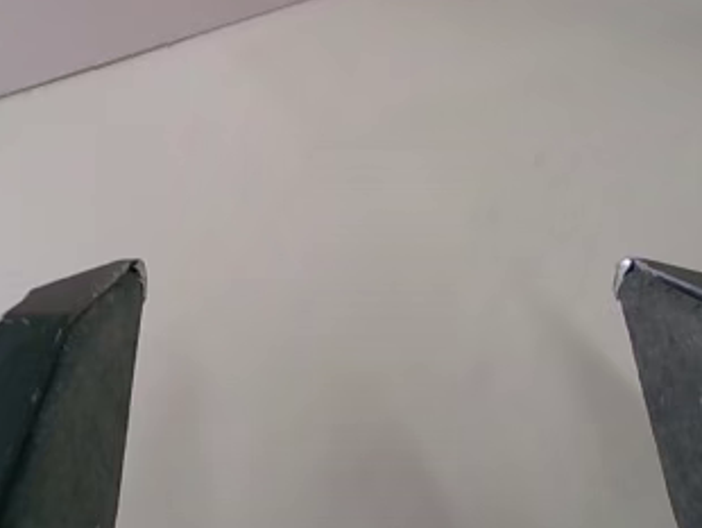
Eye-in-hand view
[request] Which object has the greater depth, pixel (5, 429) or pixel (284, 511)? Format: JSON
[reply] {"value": "pixel (284, 511)"}
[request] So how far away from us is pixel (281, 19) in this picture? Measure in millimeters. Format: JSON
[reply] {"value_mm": 211}
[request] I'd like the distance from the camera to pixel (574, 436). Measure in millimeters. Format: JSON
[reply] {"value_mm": 124}
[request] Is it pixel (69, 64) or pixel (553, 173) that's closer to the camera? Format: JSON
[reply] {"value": "pixel (553, 173)"}
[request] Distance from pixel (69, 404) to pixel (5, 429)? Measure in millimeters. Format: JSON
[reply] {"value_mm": 8}
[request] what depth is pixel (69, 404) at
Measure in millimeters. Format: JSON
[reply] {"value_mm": 74}
